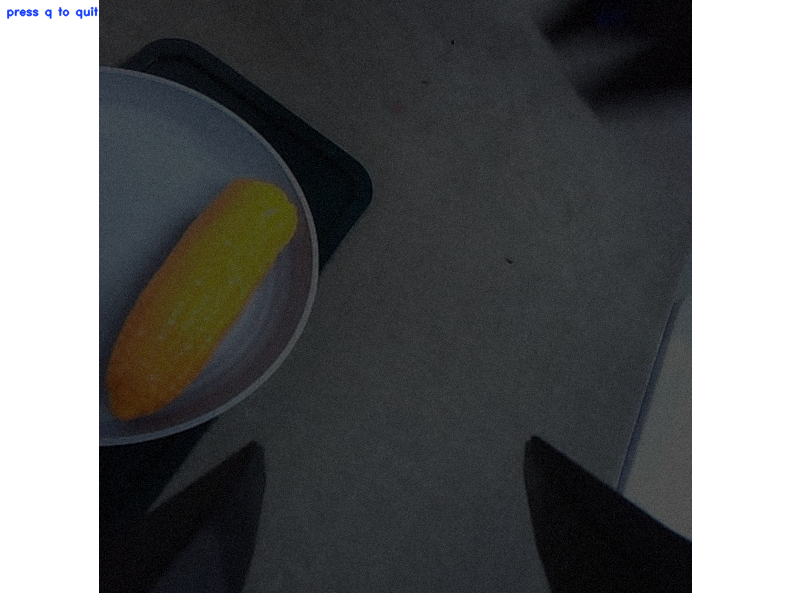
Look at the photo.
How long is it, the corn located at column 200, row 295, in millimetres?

136 millimeters

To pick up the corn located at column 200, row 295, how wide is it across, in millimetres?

43 millimeters

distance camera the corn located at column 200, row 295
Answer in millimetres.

289 millimeters

